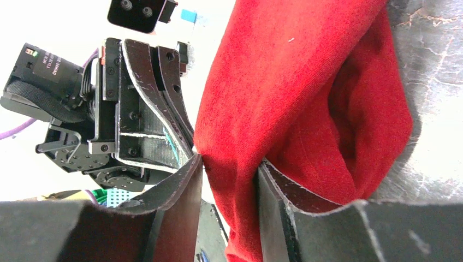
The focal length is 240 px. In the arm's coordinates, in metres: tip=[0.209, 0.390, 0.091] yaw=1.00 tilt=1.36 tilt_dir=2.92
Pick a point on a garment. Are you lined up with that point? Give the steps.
Garment: at (295, 98)
Going straight down, the gripper lands at: (313, 166)
Error right in the image ≈ 0.056 m, after correcting for the viewing angle (in raw pixels, the point is left of the landing spot)
Error up in the image ≈ 0.020 m
Image right, in the arm's axes = (cos(yaw), sin(yaw)) = (cos(1.00), sin(1.00)) = (0.540, 0.841)
Image up, in the arm's axes = (-sin(yaw), cos(yaw)) = (-0.841, 0.540)
Move = error right × image right + error up × image up = 0.056 × (0.540, 0.841) + 0.020 × (-0.841, 0.540) = (0.013, 0.058) m
Goal = tip + move = (0.209, 0.390) + (0.013, 0.058) = (0.222, 0.448) m
Distance to move = √(0.013² + 0.058²) = 0.059 m
Lined up (within 0.02 m)? 0.059 ≥ 0.02, so no
